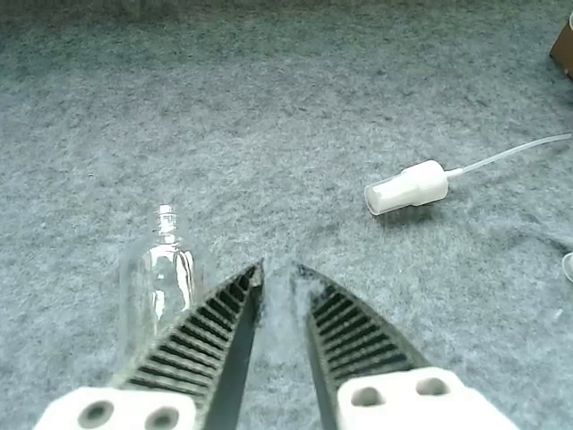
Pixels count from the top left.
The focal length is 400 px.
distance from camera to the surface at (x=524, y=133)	0.270 meters
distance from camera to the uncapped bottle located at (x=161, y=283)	0.203 meters
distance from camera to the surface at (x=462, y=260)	0.217 meters
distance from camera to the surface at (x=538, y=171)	0.252 meters
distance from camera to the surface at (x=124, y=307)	0.196 meters
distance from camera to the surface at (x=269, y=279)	0.206 meters
